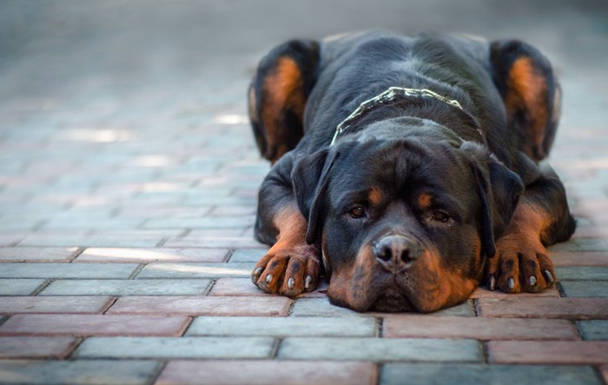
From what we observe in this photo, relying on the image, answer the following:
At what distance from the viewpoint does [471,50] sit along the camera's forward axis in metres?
5.50

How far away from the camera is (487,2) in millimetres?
15672

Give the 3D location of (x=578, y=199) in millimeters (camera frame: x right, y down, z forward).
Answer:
(1596, 40, 5277)

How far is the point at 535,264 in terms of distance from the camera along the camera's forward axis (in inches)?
141

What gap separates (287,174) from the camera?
14.9ft

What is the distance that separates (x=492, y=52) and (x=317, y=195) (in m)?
2.40

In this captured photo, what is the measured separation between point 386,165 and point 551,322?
850mm

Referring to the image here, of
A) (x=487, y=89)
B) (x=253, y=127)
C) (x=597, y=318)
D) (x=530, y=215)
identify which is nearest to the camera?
(x=597, y=318)

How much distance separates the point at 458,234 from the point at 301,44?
2.71 metres

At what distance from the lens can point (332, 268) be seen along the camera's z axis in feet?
11.9

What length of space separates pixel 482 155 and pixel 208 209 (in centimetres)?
219

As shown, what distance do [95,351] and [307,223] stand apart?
47.3 inches

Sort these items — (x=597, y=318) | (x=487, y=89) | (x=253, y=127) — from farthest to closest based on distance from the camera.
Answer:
(x=253, y=127) > (x=487, y=89) > (x=597, y=318)

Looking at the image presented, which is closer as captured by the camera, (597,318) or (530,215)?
(597,318)

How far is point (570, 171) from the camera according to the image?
238 inches

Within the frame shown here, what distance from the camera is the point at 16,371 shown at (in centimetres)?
275

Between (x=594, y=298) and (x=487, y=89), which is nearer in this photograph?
(x=594, y=298)

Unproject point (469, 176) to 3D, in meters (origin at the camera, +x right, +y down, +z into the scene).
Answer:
(0.65, -0.06, 3.55)

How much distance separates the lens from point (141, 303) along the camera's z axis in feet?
11.4

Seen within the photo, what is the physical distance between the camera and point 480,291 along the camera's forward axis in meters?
3.57

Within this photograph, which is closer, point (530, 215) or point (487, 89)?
point (530, 215)

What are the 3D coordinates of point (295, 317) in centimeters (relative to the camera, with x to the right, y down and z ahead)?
(-3, 45, 326)

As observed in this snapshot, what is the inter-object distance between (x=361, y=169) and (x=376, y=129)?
36cm
